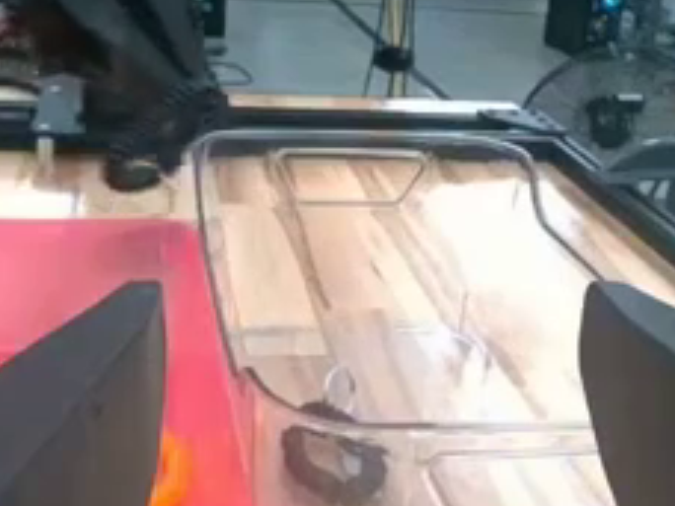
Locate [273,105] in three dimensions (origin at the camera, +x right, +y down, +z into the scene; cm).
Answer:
(-5.7, -13.2, 83.9)

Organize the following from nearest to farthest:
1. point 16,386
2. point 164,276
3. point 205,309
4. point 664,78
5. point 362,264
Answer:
point 16,386, point 205,309, point 164,276, point 362,264, point 664,78

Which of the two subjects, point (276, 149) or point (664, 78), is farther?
point (664, 78)

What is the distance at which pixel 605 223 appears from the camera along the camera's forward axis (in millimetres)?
698

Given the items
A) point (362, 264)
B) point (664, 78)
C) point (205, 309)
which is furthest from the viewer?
point (664, 78)

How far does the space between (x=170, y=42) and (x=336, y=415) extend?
0.614ft

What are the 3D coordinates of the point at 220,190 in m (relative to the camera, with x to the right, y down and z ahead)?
(-0.085, -0.045, 0.684)

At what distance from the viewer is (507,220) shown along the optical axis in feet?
2.260

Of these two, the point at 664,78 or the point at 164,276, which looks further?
the point at 664,78

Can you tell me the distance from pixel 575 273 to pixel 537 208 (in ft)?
0.328

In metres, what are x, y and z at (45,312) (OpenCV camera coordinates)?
(-0.140, 0.028, 0.456)

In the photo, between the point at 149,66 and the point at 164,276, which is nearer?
the point at 149,66

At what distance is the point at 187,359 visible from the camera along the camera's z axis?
44.7 cm

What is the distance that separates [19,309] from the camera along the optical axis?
45.3 centimetres

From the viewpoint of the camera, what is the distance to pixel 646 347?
9.3cm

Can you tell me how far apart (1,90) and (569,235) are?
0.492m

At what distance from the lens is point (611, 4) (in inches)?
168.53

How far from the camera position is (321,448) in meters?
0.424

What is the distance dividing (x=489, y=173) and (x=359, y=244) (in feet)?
0.620

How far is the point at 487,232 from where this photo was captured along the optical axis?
0.663 meters

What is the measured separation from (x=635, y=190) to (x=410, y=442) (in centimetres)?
36.2

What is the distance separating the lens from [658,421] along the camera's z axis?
9.1 centimetres

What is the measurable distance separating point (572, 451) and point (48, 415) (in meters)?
0.399
